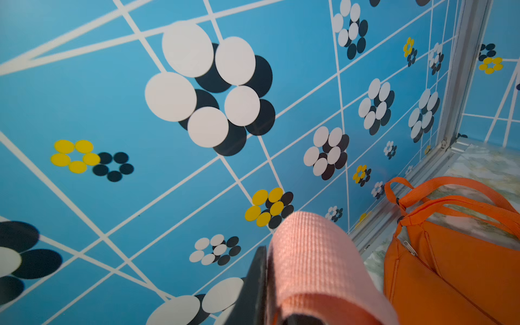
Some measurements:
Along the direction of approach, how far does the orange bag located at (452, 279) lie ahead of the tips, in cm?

13.4

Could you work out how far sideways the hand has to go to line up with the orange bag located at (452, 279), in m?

right: 0.333

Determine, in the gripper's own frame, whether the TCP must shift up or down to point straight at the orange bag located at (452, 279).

down

